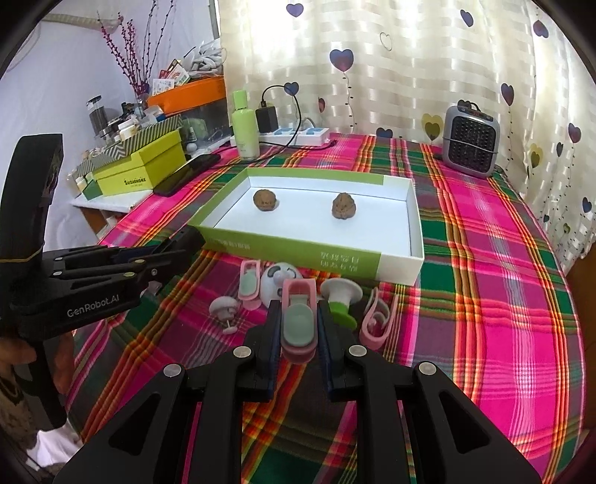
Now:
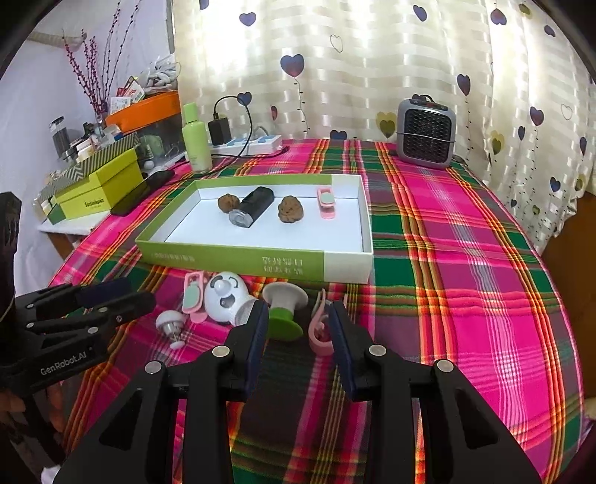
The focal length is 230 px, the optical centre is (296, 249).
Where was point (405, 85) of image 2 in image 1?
[452, 89]
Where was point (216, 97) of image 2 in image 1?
[264, 85]
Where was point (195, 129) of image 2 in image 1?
[245, 116]
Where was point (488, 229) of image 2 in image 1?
[522, 244]
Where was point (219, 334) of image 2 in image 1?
hidden
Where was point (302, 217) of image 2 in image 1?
[354, 214]
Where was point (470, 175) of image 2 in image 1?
[509, 187]
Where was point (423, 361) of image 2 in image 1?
[456, 363]
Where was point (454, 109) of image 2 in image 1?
[498, 118]
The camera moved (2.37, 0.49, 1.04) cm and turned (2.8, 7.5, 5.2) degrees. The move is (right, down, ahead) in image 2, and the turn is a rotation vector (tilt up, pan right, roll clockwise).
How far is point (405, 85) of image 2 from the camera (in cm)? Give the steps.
In image 1: (452, 89)
Lens distortion: too large to triangulate
Depth by eye ≈ 41.8 cm
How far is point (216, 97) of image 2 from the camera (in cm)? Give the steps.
In image 1: (264, 85)
Lens distortion: too large to triangulate
Depth by eye ≈ 54.9 cm
